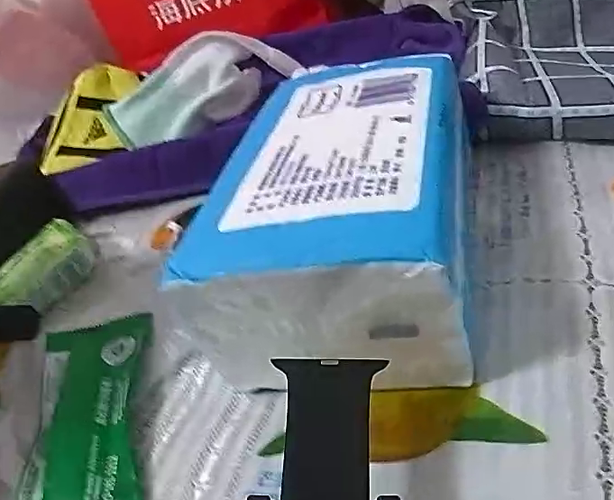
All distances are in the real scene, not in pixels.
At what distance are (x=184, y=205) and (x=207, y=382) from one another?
0.158 meters

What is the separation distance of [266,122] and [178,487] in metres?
0.154

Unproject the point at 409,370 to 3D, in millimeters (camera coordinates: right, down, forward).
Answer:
(32, 37, 170)

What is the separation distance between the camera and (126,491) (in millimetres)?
166

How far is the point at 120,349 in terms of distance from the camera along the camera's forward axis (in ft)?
0.768

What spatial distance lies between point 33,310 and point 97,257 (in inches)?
2.42

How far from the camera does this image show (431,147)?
0.594 feet

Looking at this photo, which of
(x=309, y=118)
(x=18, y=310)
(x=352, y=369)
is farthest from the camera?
(x=18, y=310)

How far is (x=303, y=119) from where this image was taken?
0.228 m

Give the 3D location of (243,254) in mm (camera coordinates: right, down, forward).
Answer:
(-18, 1, 164)

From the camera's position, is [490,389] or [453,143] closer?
[490,389]

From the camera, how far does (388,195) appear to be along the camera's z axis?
164 mm

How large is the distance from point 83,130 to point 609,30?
1.341 ft

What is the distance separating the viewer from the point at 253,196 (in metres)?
0.188

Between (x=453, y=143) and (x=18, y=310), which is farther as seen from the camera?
(x=18, y=310)

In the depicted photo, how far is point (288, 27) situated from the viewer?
1.581 feet

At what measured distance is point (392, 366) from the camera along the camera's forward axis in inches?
6.67

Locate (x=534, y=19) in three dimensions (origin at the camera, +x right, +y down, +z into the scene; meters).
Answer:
(0.154, -0.170, 0.347)

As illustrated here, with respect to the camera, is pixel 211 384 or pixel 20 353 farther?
pixel 20 353

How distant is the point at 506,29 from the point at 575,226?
0.205 metres

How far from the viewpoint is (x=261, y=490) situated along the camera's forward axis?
159 mm

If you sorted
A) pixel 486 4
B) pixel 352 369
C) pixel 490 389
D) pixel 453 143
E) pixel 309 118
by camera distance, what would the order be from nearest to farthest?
pixel 352 369
pixel 490 389
pixel 453 143
pixel 309 118
pixel 486 4

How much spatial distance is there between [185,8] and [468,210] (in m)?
0.406
